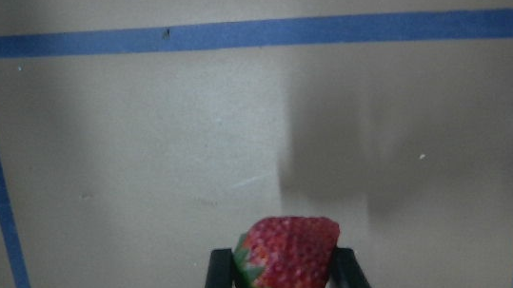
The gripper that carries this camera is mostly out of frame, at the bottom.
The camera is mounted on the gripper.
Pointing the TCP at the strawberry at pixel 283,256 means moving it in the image up.
